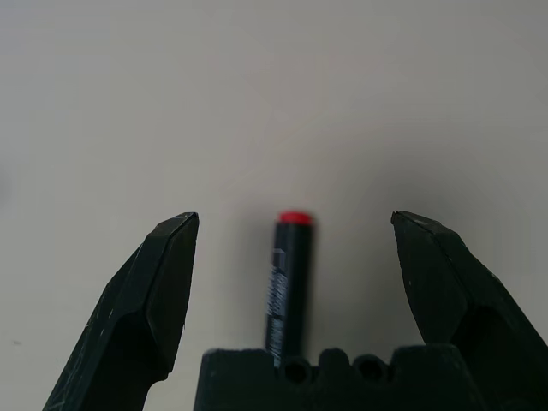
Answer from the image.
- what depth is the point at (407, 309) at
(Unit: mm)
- 159 mm.
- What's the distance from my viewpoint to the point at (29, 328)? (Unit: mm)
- 166 mm.
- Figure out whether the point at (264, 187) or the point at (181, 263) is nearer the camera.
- The point at (181, 263).
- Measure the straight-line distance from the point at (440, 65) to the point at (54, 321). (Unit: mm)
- 246 mm.
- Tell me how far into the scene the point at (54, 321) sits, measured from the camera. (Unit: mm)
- 166 mm.
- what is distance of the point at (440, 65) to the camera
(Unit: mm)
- 188 mm.
